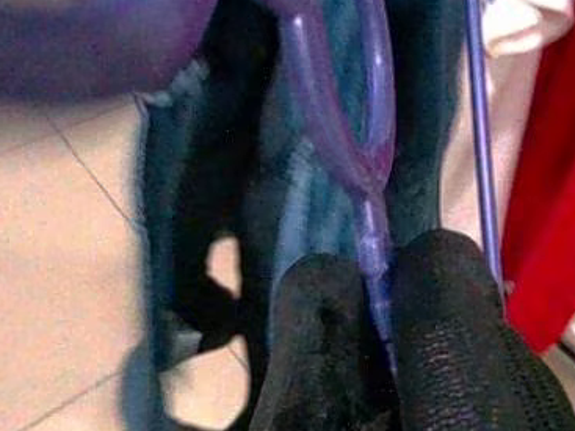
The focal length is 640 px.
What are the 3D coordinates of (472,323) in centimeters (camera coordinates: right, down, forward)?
(2.0, 1.2, 6.6)

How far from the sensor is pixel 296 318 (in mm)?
77

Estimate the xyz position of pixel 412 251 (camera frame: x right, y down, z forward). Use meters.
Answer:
(0.017, 0.005, 0.083)

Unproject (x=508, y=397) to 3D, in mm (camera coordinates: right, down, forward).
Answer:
(21, 17, 59)

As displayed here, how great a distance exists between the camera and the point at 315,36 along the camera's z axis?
2.74 inches

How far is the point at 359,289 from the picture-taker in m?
0.084

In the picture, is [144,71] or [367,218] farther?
[367,218]

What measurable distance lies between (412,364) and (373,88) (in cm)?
4.8

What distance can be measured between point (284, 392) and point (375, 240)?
31mm

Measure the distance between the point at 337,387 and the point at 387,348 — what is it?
0.041ft

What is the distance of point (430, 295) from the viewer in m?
0.072

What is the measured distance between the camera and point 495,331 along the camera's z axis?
2.59 inches

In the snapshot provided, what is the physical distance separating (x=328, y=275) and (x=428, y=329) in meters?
0.020

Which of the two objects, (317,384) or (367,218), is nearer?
(317,384)

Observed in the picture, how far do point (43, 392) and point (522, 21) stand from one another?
77.2 cm

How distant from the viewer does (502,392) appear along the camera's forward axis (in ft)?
0.194

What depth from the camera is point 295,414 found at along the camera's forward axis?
2.49 inches

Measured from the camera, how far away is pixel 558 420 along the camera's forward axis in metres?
0.059

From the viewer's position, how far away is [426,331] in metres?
0.068

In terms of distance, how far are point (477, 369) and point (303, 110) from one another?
35 mm
